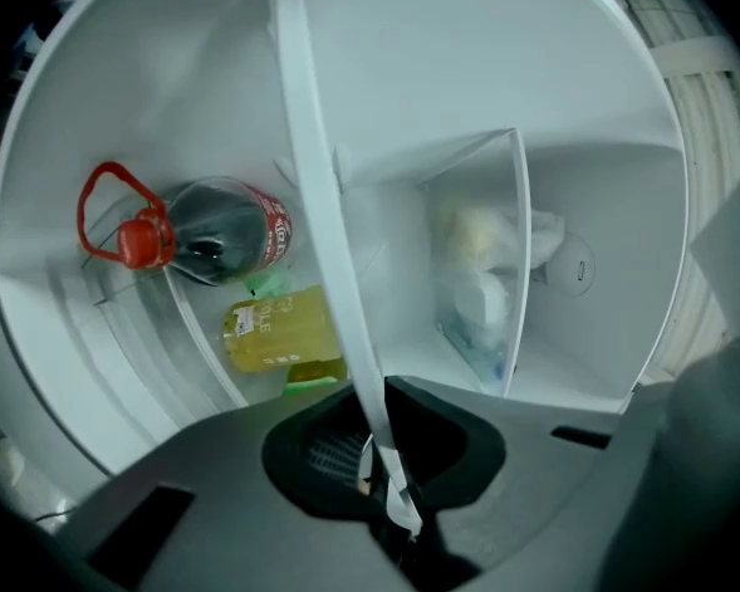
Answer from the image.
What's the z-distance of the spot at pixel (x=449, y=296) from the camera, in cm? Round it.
approximately 40 centimeters
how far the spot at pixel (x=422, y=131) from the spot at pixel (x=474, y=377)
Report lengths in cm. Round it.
approximately 41 centimeters
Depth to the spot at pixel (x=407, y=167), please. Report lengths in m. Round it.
approximately 0.25 meters
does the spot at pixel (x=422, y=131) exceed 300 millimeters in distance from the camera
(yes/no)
no
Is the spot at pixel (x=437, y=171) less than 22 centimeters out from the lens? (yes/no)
no
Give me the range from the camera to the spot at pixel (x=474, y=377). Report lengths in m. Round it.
approximately 0.34 meters
